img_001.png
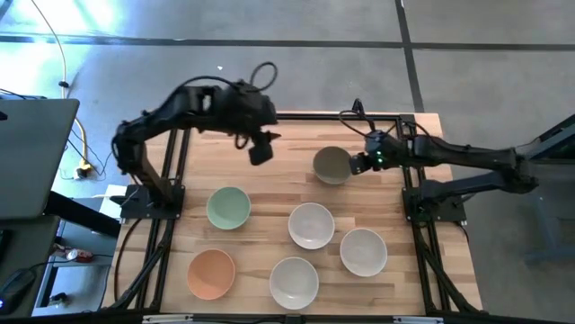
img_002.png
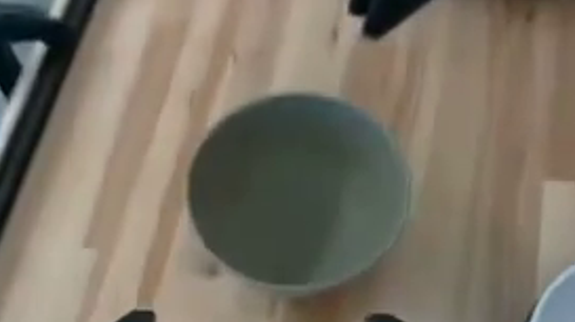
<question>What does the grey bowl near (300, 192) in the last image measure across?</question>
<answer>~0.15 meters</answer>
